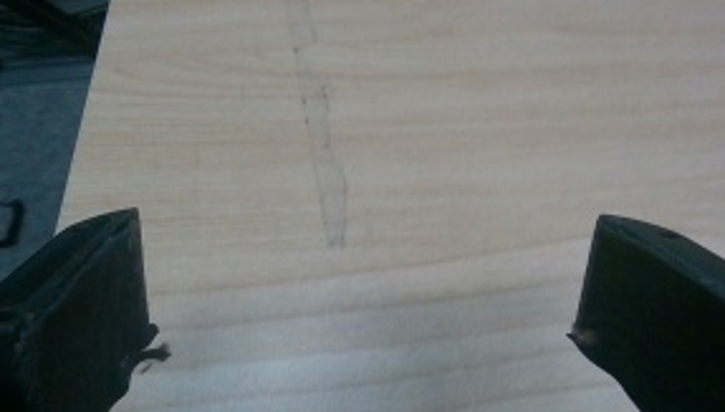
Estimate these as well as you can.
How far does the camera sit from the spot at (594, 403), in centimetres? Roughly 12.7 cm from the viewpoint.
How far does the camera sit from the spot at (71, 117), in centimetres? Roughly 117.8 cm from the viewpoint.
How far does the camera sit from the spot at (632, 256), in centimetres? Roughly 8.9 cm from the viewpoint.
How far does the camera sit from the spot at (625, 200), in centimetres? Roughly 16.8 cm from the viewpoint.
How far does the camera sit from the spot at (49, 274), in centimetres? Roughly 7.0 cm from the viewpoint.
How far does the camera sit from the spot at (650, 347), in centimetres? Roughly 8.6 cm from the viewpoint.
